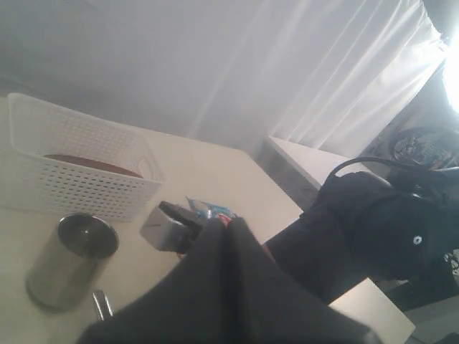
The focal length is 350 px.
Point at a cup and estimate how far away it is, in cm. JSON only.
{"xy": [72, 258], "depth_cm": 33.5}
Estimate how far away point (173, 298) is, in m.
0.068
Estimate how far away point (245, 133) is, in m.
1.572
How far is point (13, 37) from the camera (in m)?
0.758
